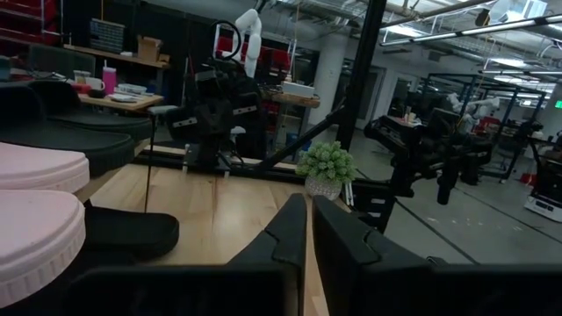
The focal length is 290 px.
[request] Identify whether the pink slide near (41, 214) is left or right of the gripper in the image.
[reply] left
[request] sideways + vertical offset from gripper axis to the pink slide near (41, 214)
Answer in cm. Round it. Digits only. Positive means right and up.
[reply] (-14, -2)
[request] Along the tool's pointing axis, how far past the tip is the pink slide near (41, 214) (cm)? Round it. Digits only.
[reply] 3
